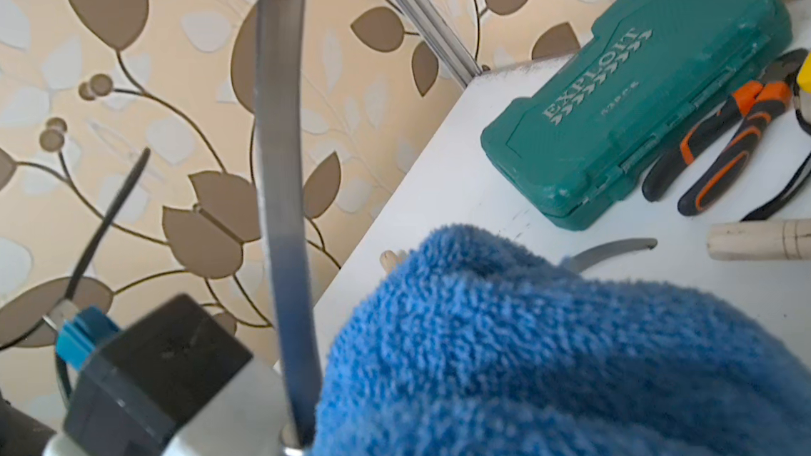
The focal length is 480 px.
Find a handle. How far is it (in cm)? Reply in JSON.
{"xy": [724, 170], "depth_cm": 36.2}
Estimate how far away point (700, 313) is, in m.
0.071
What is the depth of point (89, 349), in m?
0.126
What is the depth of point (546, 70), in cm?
66.6
